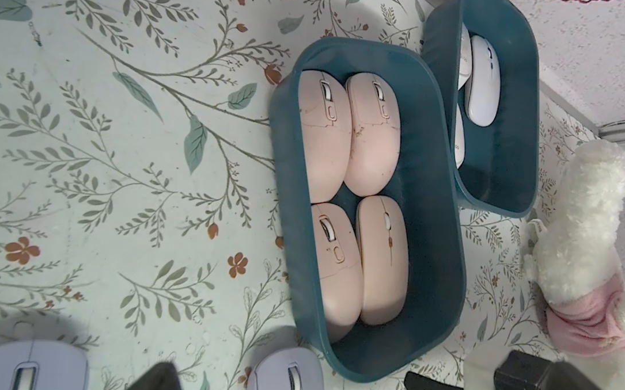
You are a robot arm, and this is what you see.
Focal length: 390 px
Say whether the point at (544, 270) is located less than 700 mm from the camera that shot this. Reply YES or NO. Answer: YES.
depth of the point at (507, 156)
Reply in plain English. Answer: Close to 467 mm.
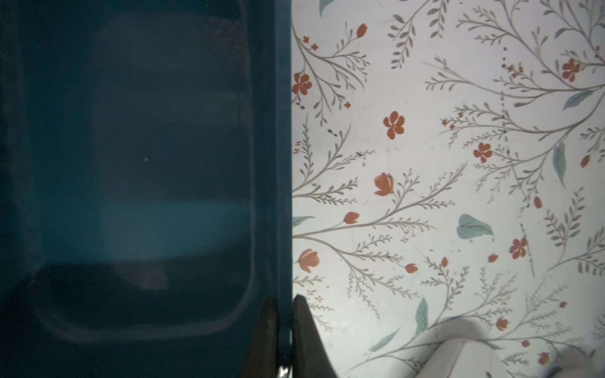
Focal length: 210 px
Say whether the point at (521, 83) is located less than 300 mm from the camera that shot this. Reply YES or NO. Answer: YES.
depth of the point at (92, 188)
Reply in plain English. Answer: Close to 123 mm.
